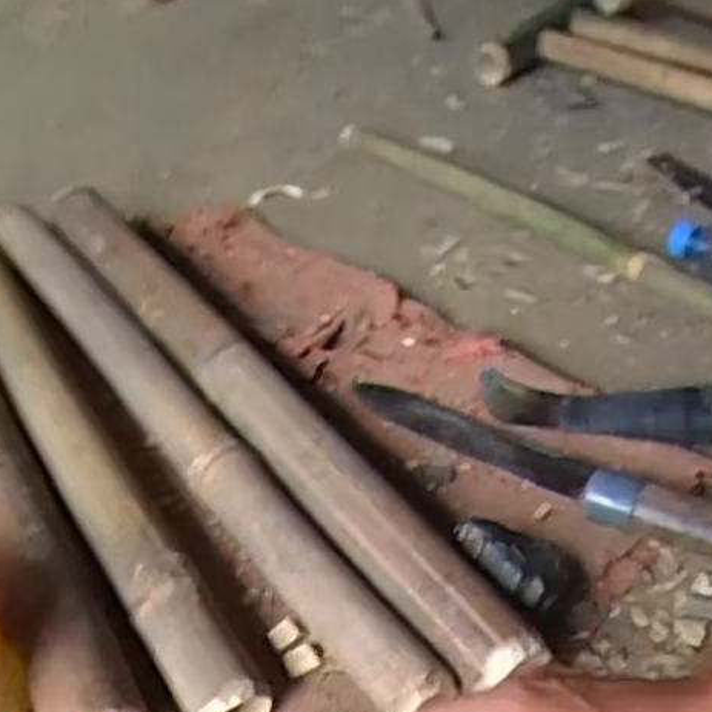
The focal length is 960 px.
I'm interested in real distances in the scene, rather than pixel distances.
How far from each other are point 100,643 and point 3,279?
40.3cm

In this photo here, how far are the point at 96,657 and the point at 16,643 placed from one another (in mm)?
54

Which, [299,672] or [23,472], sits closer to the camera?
[299,672]

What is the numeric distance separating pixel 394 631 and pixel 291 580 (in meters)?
0.084

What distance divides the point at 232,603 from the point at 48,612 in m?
0.111

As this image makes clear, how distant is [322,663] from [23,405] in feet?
1.018

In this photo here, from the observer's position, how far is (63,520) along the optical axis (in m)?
0.653

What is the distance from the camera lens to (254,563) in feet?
2.084

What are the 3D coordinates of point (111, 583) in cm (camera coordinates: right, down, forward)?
(-15.6, 14.7, 61.9)

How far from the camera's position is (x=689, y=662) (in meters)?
0.579

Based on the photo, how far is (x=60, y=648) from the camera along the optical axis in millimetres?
563

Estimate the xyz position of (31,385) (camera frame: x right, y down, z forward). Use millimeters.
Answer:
(-240, 24, 743)

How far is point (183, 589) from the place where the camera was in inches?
23.00

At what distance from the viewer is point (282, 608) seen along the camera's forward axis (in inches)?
24.04

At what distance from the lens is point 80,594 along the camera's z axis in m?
0.590

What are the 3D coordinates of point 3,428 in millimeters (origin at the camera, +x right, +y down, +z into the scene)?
(-250, 54, 710)

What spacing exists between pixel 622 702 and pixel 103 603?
348 millimetres

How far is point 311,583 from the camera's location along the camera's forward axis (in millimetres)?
581

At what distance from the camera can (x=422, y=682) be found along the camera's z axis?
0.521m
